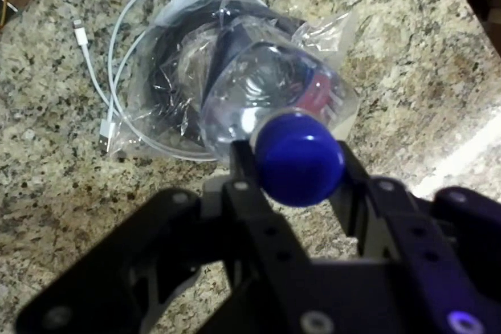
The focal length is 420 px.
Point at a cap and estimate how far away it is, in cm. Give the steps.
Location: (298, 152)
Opposite edges: (289, 112), (309, 205)
Size in the image = √((309 - 289)² + (205 - 112)²) = 95 px
Physical size ≈ 3.4 cm
Depth = focal length · physical size / size in the image = 420 · 3.4 / 95 = 15.0 cm
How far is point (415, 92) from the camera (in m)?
0.401
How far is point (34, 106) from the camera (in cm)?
33.7
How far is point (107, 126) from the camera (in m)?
0.344
